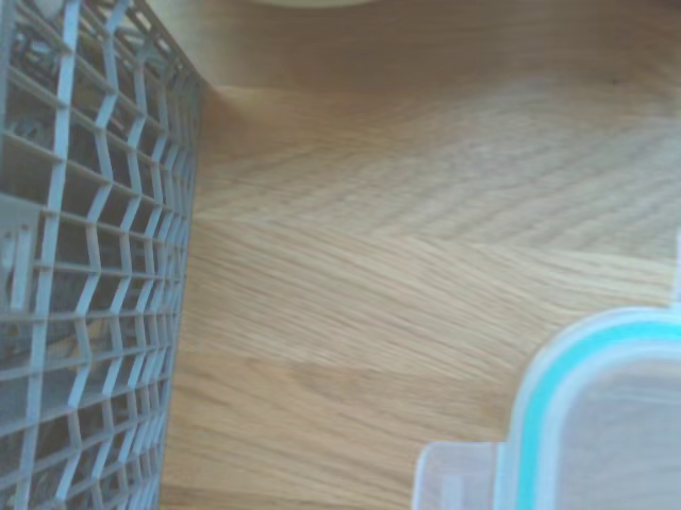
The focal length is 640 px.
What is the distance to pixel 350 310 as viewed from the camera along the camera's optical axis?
24.0cm

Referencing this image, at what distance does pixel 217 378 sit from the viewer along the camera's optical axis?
0.24 meters

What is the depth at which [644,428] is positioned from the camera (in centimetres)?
23.1

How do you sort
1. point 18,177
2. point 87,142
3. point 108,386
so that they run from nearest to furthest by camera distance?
1. point 18,177
2. point 87,142
3. point 108,386

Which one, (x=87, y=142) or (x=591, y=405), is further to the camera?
(x=591, y=405)

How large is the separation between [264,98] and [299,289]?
0.246ft

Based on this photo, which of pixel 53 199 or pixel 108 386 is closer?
pixel 53 199

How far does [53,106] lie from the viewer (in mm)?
145

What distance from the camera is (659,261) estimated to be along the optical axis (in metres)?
0.23

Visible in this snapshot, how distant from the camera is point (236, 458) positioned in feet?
0.79

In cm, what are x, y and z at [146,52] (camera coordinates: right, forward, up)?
(-6.3, 19.8, 6.4)

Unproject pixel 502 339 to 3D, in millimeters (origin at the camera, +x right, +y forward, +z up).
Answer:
(56, 236, -30)

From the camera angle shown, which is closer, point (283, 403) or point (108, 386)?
point (108, 386)

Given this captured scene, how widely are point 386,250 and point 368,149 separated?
0.128ft

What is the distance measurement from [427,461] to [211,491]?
0.268 feet

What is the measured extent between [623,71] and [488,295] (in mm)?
96

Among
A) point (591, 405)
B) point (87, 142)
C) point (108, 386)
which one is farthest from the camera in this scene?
point (591, 405)

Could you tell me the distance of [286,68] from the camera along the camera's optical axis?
246 mm

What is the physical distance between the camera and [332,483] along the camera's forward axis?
0.24 meters

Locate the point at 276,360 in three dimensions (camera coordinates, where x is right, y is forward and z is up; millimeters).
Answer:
(-28, 242, -39)

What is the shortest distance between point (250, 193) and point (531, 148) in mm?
107

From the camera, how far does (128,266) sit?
190 millimetres

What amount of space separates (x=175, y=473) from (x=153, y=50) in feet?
0.50
